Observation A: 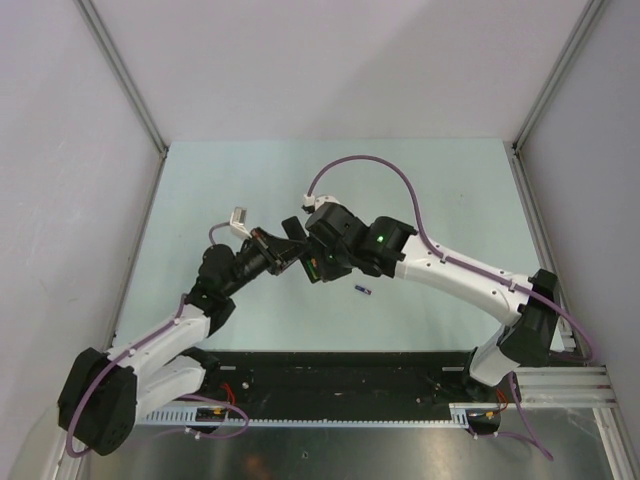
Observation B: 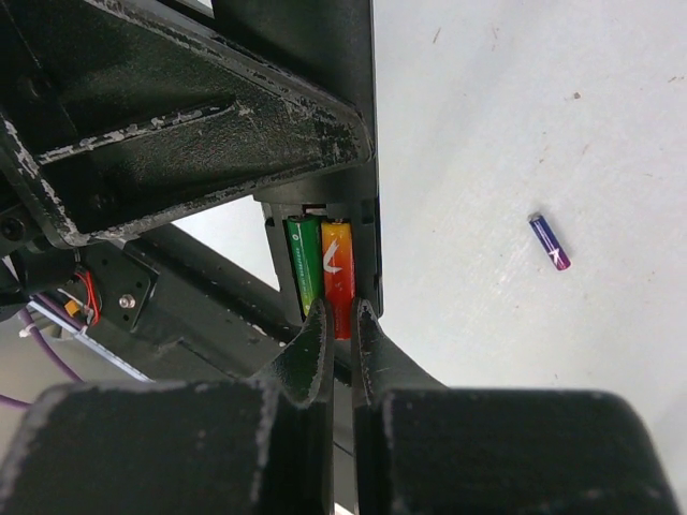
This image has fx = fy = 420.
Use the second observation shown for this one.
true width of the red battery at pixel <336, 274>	0.4 inches
